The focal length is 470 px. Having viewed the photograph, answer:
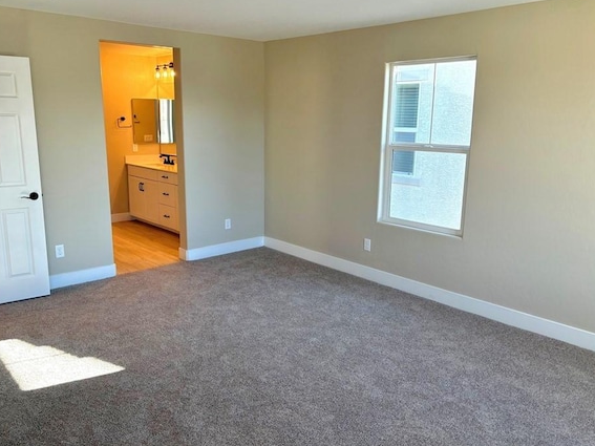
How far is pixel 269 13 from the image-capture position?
3732mm

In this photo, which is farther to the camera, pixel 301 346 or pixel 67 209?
pixel 67 209

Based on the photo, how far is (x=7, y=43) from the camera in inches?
145

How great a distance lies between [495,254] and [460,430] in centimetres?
169

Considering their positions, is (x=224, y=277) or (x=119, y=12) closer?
(x=119, y=12)

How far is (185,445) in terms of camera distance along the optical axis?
2.26m

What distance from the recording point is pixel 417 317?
3.81 m

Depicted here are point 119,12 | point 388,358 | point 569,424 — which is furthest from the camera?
point 119,12

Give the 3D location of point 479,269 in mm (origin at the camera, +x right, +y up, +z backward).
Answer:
(1465, -373, -3842)

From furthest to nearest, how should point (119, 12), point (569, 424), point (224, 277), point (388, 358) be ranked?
point (224, 277) → point (119, 12) → point (388, 358) → point (569, 424)

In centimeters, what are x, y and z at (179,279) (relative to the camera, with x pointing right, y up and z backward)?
(-115, -55, -458)

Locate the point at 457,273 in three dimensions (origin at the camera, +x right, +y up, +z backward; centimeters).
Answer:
(134, -42, -399)

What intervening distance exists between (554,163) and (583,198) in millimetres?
308

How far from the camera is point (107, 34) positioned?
4.20m

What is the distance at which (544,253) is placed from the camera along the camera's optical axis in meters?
3.46

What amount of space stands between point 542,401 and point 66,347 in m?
3.00

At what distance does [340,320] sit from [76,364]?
1.91 meters

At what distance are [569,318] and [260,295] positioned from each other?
7.87ft

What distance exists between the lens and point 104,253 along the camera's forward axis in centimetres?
456

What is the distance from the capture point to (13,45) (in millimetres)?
3720

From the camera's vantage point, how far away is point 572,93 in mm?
3198

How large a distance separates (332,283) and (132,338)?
194 cm
